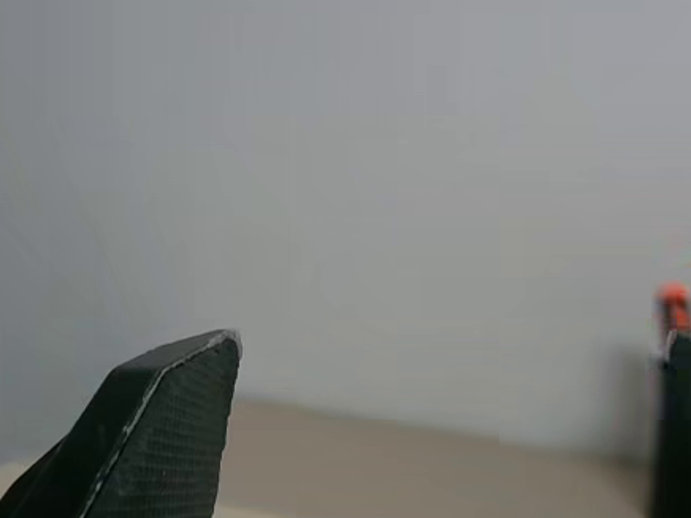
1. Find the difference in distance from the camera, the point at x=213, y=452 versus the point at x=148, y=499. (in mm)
23 millimetres
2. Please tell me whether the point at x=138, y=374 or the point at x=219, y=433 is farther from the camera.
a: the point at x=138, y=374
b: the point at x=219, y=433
b: the point at x=219, y=433
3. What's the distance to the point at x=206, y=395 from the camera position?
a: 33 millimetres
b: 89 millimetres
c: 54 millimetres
b: 89 millimetres
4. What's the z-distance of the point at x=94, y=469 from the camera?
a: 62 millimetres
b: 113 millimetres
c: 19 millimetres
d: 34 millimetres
a: 62 millimetres
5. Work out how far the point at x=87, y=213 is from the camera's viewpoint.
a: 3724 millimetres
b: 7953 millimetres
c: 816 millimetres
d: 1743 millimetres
c: 816 millimetres
